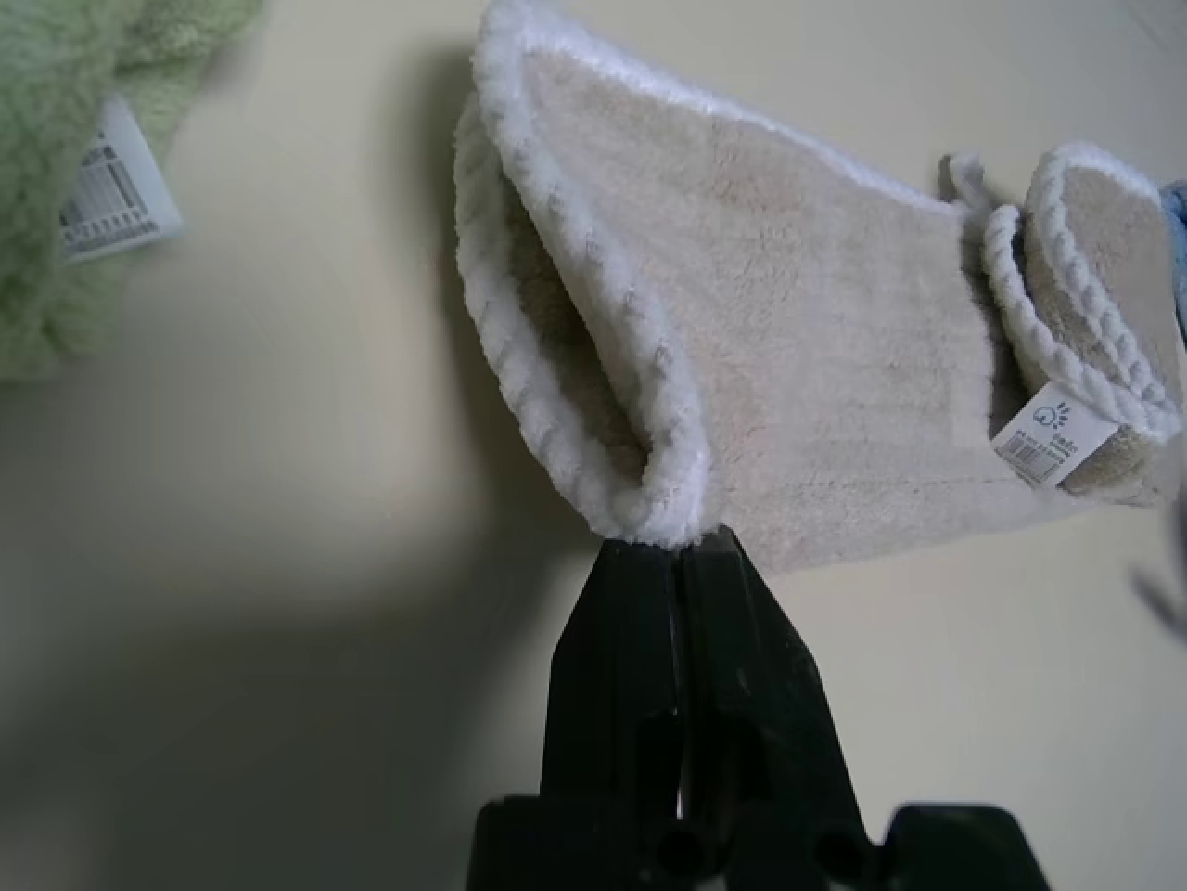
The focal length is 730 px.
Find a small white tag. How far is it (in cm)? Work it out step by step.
Pixel: (1052, 437)
Endpoints: (1015, 472), (1082, 405)
Span in the image = sqrt((1082 - 1015)**2 + (472 - 405)**2) = 95 px
Physical span ~ 3.1 cm
Distance = focal length * physical span / span in the image = 730 * 3.1 / 95 = 23.8 cm
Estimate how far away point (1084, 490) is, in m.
0.269
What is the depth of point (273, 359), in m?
0.123
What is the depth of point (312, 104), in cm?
13.6
